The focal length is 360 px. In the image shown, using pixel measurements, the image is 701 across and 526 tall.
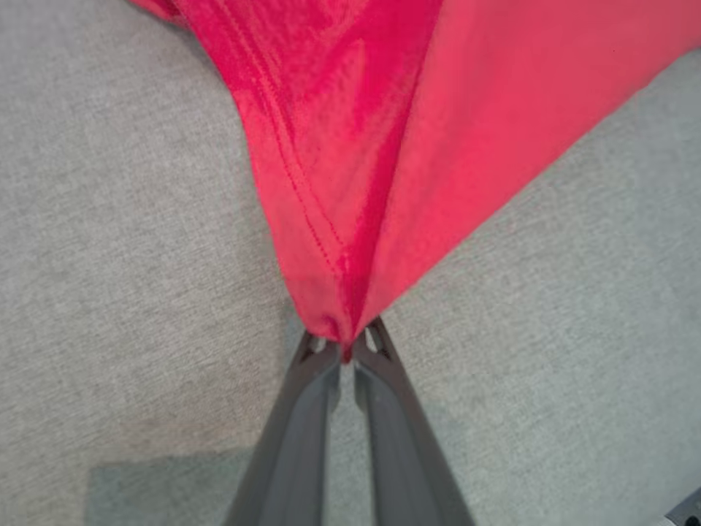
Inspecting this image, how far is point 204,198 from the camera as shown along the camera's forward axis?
141mm

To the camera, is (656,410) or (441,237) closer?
(441,237)

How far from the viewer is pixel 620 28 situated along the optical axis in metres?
0.168

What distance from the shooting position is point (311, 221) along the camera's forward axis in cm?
13.4

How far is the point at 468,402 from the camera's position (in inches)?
5.63

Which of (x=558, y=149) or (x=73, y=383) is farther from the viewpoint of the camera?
(x=558, y=149)

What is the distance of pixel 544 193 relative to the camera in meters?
0.159

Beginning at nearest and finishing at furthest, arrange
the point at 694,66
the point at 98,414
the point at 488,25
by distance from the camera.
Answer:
the point at 98,414
the point at 488,25
the point at 694,66

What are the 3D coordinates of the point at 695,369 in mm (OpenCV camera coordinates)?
(167, 51, 163)

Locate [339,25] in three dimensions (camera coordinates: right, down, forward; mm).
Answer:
(-5, -99, 152)

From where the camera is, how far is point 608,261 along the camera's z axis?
159 millimetres

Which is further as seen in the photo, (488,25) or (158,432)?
(488,25)

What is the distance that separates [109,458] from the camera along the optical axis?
0.399 feet

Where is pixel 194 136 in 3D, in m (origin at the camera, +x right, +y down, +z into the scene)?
(-0.062, -0.051, 0.145)

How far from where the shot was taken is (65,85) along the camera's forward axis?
0.145m

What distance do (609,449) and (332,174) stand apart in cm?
17.2

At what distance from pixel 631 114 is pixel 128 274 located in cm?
23.6

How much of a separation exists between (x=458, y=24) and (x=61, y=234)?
0.556 ft

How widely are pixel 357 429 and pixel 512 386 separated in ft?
0.221

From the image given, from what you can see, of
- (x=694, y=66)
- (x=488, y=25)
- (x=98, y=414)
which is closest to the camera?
(x=98, y=414)

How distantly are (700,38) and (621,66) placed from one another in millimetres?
57

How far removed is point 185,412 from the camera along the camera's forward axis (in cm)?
12.7

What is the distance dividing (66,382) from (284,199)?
0.334 feet
